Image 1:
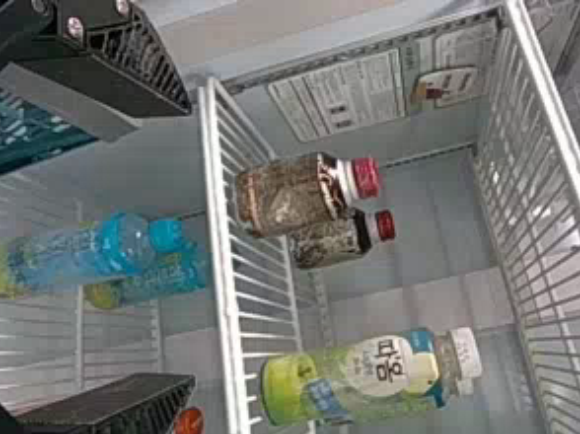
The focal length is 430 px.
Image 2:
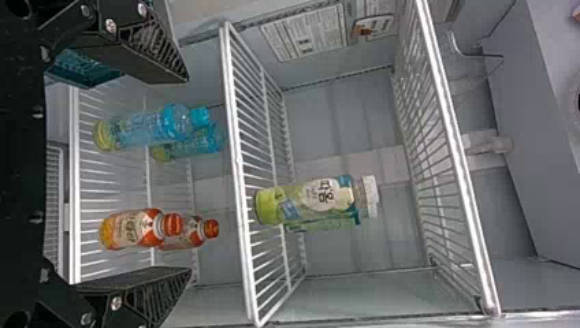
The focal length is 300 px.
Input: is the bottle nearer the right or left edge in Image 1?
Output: right
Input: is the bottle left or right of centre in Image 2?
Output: left
